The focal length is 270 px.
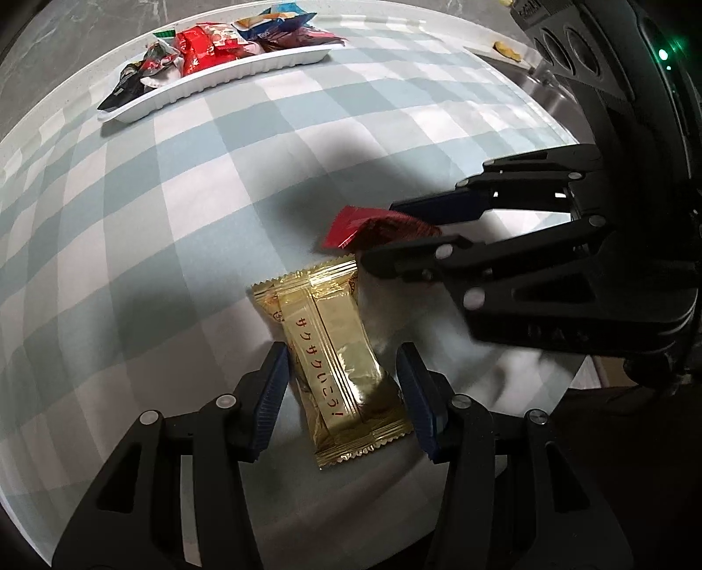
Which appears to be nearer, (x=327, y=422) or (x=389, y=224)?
(x=327, y=422)

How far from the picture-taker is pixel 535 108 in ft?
1.069

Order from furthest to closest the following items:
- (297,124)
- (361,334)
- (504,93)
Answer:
1. (504,93)
2. (297,124)
3. (361,334)

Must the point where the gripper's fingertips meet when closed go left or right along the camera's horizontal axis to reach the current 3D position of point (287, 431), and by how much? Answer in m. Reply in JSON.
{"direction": "left", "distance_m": 0.027}

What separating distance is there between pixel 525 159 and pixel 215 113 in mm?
242

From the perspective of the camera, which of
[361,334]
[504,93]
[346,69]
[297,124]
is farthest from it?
[504,93]

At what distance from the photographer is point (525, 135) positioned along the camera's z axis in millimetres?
263

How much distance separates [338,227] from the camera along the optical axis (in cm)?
14.9

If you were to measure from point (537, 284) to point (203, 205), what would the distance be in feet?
0.588

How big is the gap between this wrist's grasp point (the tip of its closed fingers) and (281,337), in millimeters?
32

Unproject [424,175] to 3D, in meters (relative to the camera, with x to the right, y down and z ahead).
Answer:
(0.063, -0.081, 0.191)

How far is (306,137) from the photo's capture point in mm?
188

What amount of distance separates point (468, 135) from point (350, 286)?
21.7 centimetres

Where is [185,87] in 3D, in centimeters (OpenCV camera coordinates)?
(-15.1, -18.7, 17.8)

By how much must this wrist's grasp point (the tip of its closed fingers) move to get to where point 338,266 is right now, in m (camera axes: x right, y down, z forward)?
(-0.002, -0.042, 0.005)

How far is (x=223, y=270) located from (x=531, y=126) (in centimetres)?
43.9

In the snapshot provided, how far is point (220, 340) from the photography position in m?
0.129

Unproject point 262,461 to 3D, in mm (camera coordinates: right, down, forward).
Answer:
(-40, 90, 110)

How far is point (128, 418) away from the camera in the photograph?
0.334 ft

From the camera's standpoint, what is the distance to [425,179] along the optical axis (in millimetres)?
190

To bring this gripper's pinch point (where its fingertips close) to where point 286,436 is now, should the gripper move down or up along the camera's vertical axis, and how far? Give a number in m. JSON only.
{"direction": "down", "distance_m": 0.042}

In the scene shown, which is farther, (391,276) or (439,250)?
(391,276)

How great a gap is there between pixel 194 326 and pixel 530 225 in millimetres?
267

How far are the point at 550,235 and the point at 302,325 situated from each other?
0.357ft

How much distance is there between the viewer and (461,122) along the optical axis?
0.234 metres

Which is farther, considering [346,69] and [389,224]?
[346,69]

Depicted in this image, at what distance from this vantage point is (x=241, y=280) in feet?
0.466
